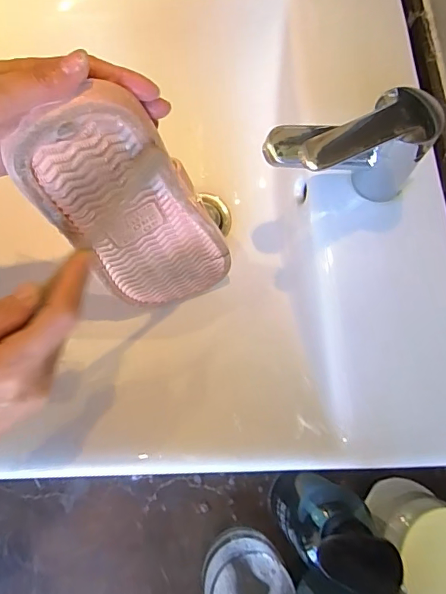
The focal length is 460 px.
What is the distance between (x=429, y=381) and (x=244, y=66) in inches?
14.24

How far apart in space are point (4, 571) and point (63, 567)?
2.04 inches

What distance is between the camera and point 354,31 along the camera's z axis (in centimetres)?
46.8

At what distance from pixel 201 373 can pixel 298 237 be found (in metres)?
0.152

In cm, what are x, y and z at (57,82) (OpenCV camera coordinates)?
(-8.1, -10.5, 20.8)

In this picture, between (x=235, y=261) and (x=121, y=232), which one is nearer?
(x=121, y=232)

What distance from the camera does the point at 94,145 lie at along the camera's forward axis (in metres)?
0.245

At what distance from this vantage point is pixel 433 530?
16.06 inches

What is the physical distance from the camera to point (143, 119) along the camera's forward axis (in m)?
0.247

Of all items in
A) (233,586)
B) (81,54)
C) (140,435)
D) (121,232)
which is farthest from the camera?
(233,586)

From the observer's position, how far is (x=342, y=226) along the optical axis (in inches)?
16.26

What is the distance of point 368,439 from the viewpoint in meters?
0.371

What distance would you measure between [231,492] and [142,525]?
8.9 cm

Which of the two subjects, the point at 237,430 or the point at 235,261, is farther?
the point at 235,261

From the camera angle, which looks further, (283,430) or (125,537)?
(125,537)

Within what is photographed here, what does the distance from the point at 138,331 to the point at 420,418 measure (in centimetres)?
23.8

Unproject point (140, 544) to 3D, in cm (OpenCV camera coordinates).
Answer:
(-7.9, 22.5, 46.8)

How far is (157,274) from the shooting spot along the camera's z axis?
39.1 centimetres

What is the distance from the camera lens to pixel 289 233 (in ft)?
1.523

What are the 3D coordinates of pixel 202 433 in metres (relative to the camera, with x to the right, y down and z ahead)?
(-0.017, 0.101, 0.376)

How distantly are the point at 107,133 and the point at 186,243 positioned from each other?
14.3 centimetres

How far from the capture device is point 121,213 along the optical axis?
0.988ft

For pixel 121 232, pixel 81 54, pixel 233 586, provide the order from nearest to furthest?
pixel 81 54 < pixel 121 232 < pixel 233 586
